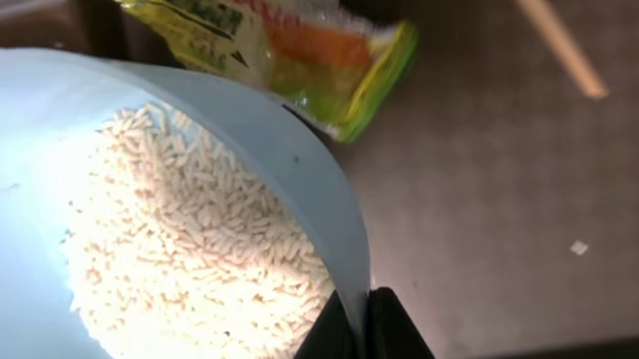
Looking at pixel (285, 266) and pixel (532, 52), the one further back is pixel (532, 52).
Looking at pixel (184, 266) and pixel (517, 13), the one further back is pixel (517, 13).
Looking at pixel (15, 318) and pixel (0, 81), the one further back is pixel (15, 318).
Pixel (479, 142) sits 19.5 cm from the camera.
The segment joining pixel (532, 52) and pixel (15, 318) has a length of 21.5 cm.
